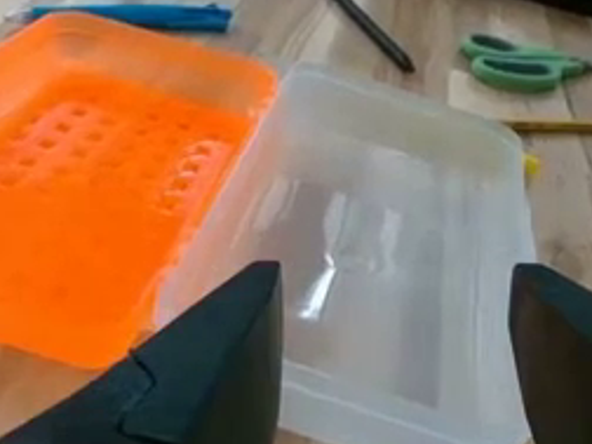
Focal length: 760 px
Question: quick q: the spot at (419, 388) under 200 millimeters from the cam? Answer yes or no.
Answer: no

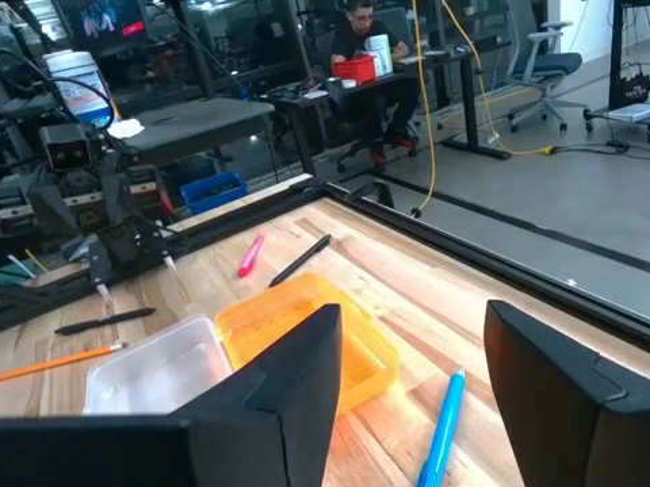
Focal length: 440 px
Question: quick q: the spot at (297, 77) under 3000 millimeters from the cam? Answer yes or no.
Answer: no

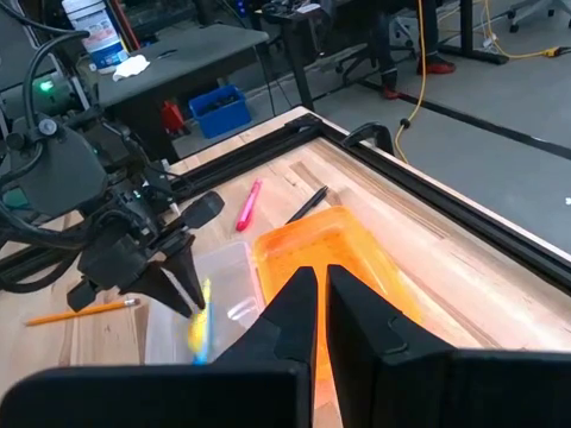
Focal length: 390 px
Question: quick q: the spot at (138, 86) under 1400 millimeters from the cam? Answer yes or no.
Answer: yes

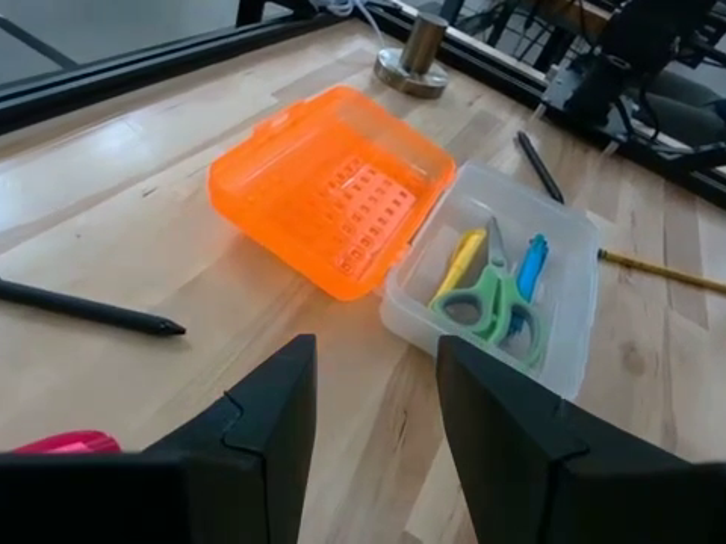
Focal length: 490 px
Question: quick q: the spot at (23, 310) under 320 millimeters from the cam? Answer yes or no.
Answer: yes

